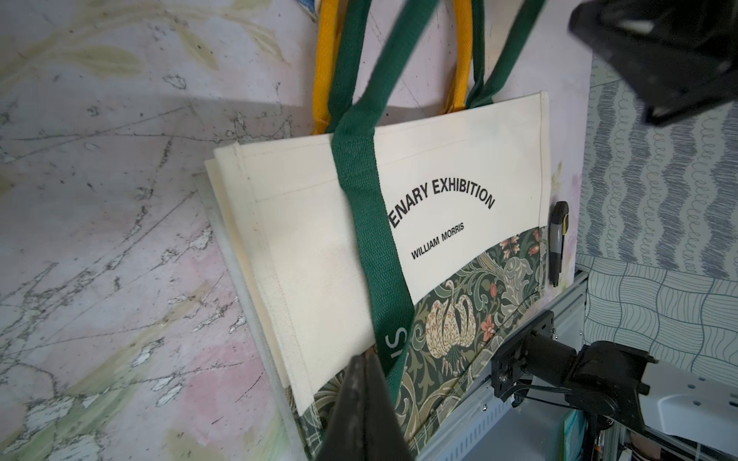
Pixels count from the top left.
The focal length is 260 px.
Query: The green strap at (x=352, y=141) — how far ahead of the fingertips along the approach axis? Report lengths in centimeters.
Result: 12
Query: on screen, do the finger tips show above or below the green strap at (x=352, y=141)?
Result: Below.
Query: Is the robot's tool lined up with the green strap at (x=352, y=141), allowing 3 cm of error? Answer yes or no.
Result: No.
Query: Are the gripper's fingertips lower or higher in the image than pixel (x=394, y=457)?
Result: Higher.
